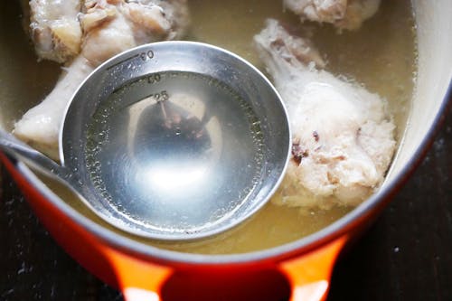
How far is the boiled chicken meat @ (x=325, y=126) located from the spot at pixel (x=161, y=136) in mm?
70 millimeters

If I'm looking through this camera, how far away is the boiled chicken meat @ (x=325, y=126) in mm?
396 millimeters

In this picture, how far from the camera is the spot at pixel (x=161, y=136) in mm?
411 millimeters

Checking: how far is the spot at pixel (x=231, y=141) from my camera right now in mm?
415 millimeters

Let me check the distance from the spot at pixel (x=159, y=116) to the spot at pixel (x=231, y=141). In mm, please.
33 millimeters

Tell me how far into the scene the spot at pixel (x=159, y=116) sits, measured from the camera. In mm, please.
418 millimeters

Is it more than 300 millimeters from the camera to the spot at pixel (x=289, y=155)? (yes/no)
Yes

